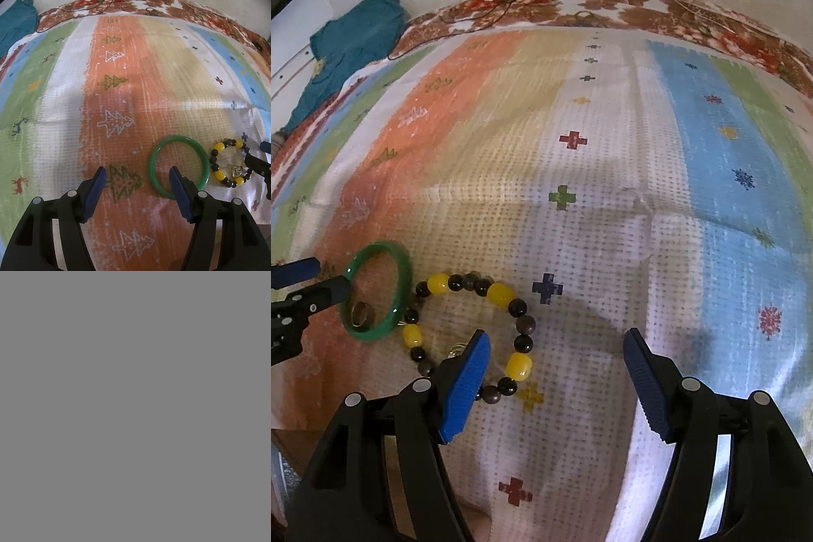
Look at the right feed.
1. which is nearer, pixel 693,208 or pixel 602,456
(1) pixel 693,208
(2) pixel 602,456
2
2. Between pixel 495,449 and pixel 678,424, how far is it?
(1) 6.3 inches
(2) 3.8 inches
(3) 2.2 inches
2
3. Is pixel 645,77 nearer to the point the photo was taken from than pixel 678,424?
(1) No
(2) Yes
1
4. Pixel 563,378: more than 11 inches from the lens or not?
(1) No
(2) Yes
1
